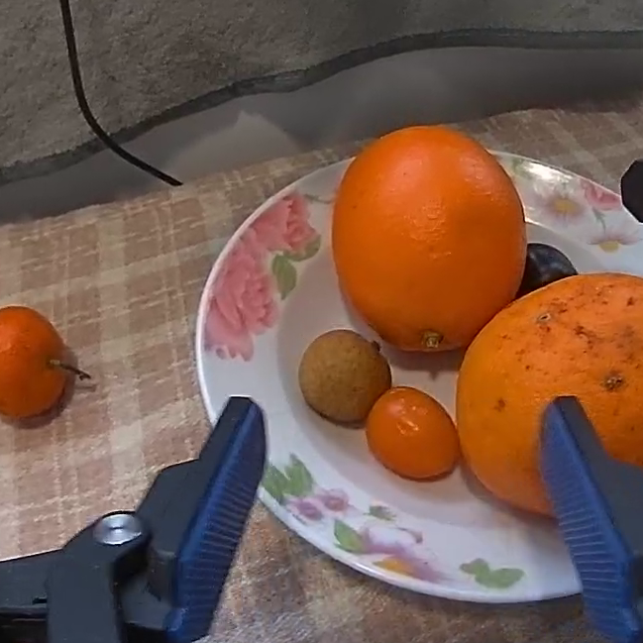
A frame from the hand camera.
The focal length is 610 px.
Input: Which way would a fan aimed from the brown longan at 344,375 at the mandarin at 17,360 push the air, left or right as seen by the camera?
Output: left
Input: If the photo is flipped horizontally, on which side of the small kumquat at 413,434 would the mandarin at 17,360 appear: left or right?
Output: right
